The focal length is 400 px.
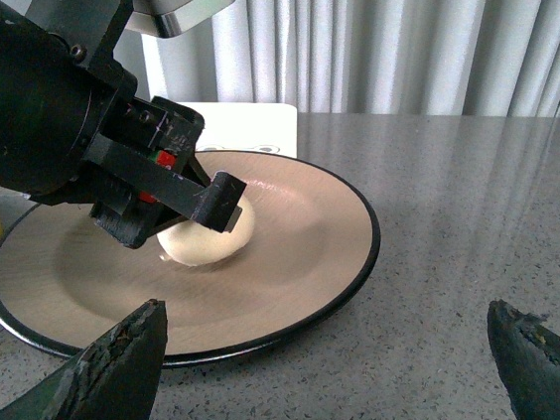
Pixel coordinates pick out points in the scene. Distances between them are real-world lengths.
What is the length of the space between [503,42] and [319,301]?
1.973 feet

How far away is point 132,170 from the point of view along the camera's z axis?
0.162 m

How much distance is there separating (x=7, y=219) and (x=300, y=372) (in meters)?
0.297

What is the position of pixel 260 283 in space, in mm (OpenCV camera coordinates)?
(-13, 48, 259)

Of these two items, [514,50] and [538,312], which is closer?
[538,312]

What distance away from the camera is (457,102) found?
654mm

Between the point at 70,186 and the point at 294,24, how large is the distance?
0.503 metres

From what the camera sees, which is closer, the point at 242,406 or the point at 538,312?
the point at 242,406

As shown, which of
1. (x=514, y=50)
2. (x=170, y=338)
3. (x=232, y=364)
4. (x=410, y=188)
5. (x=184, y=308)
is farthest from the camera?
(x=514, y=50)

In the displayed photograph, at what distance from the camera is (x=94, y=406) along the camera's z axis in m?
0.069

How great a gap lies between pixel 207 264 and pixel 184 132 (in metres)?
0.117

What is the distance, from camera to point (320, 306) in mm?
188

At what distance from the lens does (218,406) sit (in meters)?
0.187

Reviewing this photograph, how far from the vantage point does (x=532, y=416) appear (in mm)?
81

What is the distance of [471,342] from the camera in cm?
22.2

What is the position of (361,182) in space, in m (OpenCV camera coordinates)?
(0.087, -0.029, 0.422)

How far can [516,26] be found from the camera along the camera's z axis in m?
0.580

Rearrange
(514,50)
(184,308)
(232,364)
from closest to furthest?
(232,364) → (184,308) → (514,50)

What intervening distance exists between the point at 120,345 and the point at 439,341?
0.643ft

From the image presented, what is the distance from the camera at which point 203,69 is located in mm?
670

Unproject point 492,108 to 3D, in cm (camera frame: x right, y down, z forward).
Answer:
(35.4, -16.8, 65.2)

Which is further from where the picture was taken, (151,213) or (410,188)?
(410,188)

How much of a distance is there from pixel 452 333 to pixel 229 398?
133 mm
